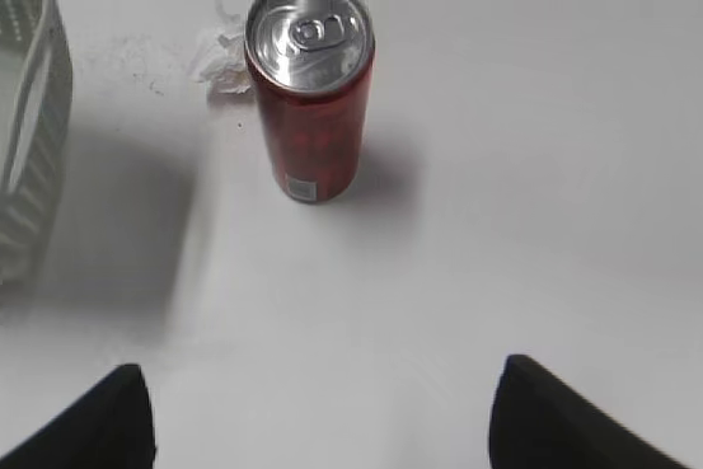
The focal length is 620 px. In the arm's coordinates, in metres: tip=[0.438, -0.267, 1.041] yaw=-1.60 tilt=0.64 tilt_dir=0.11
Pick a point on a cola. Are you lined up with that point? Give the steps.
Cola: pixel (309, 101)
Where the gripper would land if lowered straight down: (360, 412)
Error right in the picture ≈ -0.016 m
Error up in the picture ≈ 0.128 m
Picture right, in the arm's axes = (cos(yaw), sin(yaw)) = (cos(-1.60), sin(-1.60)) = (-0.029, -1.000)
Picture up, in the arm's axes = (-sin(yaw), cos(yaw)) = (1.000, -0.029)
Move = error right × picture right + error up × picture up = -0.016 × (-0.029, -1.000) + 0.128 × (1.000, -0.029) = (0.128, 0.012) m
Target = tip + move = (0.438, -0.267) + (0.128, 0.012) = (0.566, -0.255) m
Length of the move = √(0.128² + 0.012²) = 0.129 m
Lined up (within 0.02 m)? 0.129 ≥ 0.02, so no
